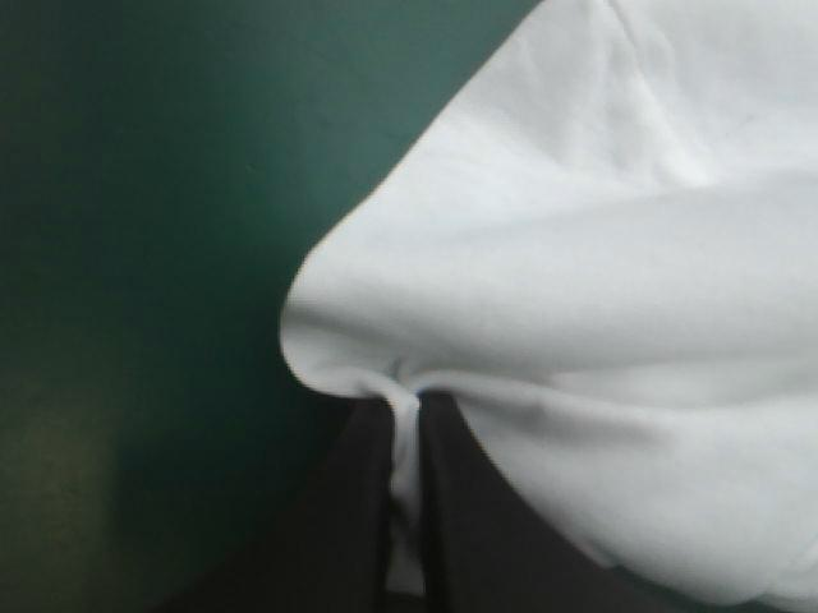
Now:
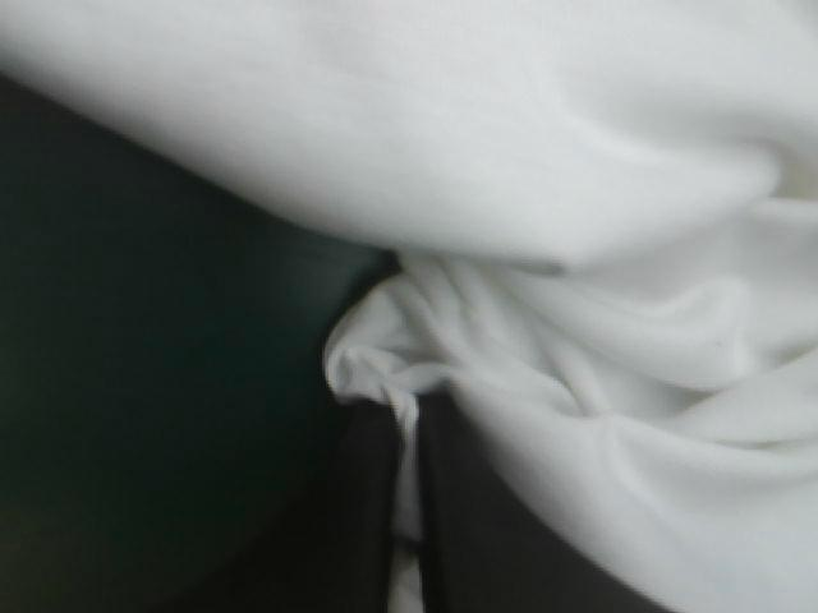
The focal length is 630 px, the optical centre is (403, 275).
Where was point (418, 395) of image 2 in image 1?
moved
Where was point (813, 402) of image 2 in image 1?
out of view
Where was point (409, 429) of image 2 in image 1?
moved
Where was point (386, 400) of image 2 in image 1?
moved
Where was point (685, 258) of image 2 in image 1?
out of view
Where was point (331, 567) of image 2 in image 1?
on the gripper
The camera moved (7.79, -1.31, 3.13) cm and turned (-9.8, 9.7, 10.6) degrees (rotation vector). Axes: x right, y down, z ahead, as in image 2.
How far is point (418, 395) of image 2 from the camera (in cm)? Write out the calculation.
Same point in image 1: it moved, so can't triangulate
Depth by eye: about 11.2 cm
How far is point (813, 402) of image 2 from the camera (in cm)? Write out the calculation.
Same point in image 1: out of view, so can't triangulate
Depth by eye: about 11.9 cm
